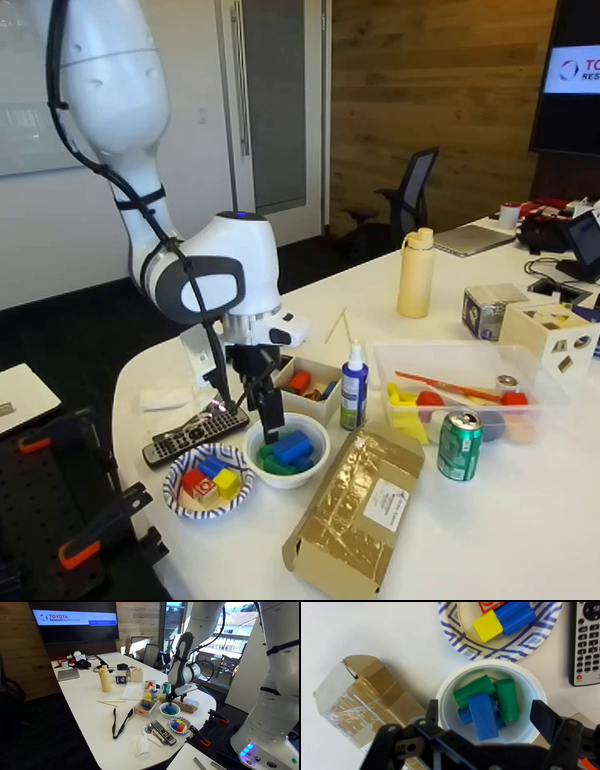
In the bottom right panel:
Between point (390, 651) and the yellow block at (488, 627), the one lying at greater depth is point (390, 651).
Point (514, 736) sits 27.4cm from the camera.
From the lens, the white bowl at (525, 695) is about 26.4cm away.
From where the picture was taken, the rectangular blue block at (483, 718) is about 25.6cm away.
The depth of point (383, 613) minus the depth of point (535, 682) comes out to 4.8cm.
Point (378, 642) appears at a camera distance of 28.1cm.
